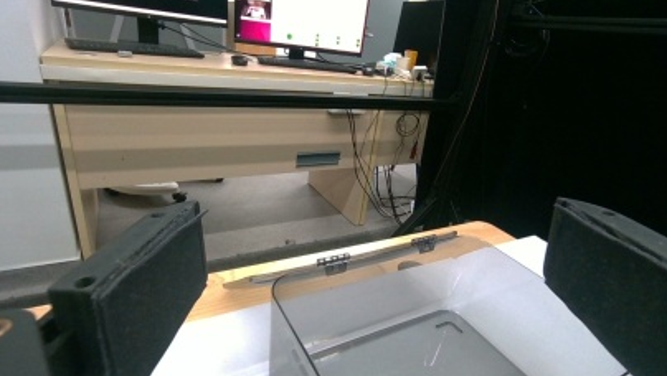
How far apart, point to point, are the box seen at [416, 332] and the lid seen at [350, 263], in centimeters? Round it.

13

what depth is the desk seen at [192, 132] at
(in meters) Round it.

1.29

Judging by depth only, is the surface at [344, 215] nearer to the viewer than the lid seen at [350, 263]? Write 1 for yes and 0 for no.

0

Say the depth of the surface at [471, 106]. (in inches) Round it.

53

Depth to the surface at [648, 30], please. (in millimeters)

921

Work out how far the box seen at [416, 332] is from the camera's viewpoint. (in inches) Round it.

14

